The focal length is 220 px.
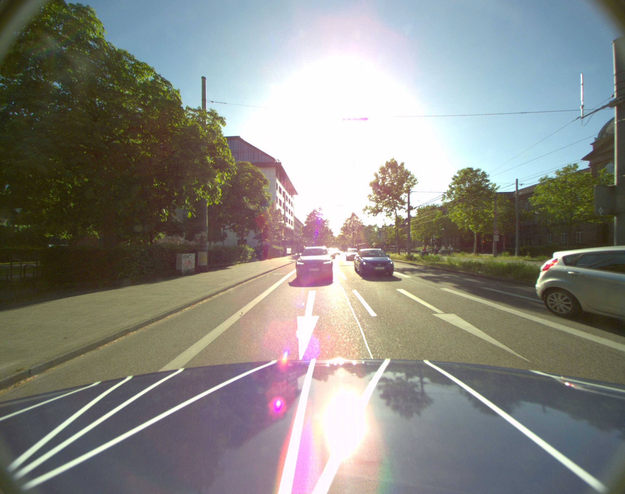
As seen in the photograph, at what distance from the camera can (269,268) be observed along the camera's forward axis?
703 inches

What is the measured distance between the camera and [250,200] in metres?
25.6

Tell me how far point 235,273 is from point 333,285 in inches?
282

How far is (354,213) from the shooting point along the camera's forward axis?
227ft

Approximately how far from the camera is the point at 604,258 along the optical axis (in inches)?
158

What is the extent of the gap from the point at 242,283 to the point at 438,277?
9.99 meters

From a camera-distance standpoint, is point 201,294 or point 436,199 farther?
point 436,199

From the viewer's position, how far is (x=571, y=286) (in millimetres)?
4275

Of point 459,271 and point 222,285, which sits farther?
point 459,271

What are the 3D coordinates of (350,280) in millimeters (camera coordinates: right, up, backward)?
(1904, -1599, -11281)

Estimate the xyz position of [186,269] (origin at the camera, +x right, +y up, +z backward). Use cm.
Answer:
(-705, -113, -1221)

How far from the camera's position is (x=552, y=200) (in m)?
26.8

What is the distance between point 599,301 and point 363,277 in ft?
28.3

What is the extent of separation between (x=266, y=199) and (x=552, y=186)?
33480mm

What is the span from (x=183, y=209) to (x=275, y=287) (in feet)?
23.8

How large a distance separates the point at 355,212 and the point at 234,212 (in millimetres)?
52009

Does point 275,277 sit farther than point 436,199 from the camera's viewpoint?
No

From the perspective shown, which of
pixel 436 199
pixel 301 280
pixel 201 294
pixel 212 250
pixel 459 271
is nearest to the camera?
pixel 201 294

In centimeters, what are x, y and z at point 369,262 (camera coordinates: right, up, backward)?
(312, -75, -1233)

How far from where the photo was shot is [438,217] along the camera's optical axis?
5637 centimetres

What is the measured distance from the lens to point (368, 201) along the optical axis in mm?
27350

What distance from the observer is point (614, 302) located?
3.68 meters

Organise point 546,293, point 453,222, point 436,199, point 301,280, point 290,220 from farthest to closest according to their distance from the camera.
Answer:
1. point 290,220
2. point 453,222
3. point 436,199
4. point 301,280
5. point 546,293
